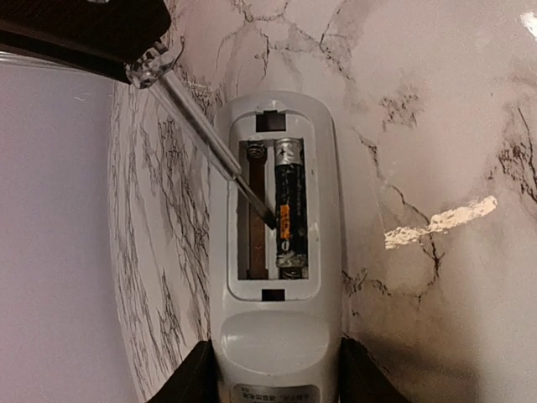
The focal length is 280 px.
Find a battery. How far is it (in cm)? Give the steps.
Location: (289, 171)
Endpoints: (289, 138), (292, 278)
Apparent span = √((292 - 289)² + (278 - 138)²) = 140 px
Actual span ≈ 4.5 cm
Depth = focal length × actual span / apparent span = 280 × 4.5 / 140 = 9.0 cm
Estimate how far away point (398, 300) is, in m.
0.086
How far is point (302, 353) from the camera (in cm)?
7.7
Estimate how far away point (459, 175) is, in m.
0.072
